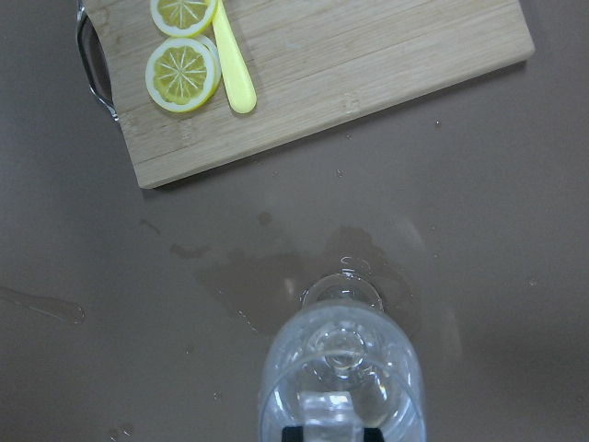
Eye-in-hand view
The camera sees the spot at pixel column 132, row 188 at a depth of 371 millimetres.
The distance between the lens and the spot at pixel column 408, row 110 is 345 millimetres.
The straight-line distance between the spot at pixel column 133, row 249 and the spot at pixel column 106, row 285 is 42 millimetres.
Taking depth into account, the spot at pixel column 312, row 111 and the spot at pixel column 490, row 220 are 166 millimetres apart.
